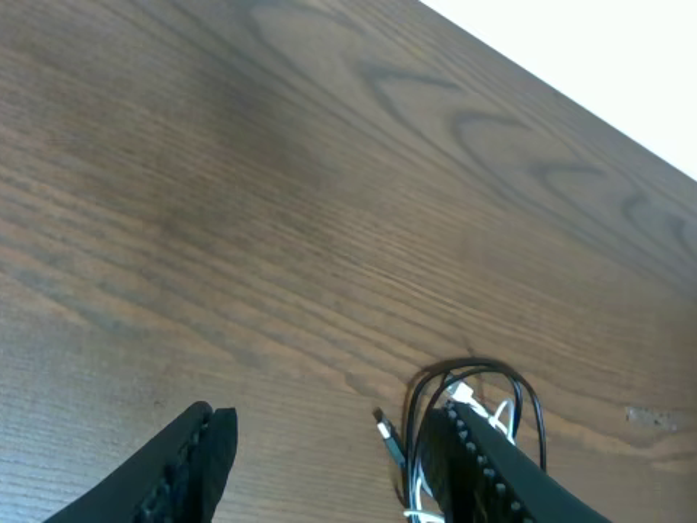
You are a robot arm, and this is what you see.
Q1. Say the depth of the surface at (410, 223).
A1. Roughly 0.382 m.

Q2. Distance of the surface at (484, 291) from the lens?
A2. Roughly 0.407 m.

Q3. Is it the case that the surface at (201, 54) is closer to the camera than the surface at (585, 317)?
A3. Yes.

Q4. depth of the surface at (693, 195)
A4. Roughly 0.598 m.

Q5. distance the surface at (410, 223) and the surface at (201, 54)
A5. Roughly 0.198 m.

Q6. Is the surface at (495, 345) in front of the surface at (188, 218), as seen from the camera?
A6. No.

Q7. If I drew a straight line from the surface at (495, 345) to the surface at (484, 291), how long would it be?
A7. Roughly 0.046 m.

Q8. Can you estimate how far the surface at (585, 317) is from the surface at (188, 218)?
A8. Roughly 0.379 m.

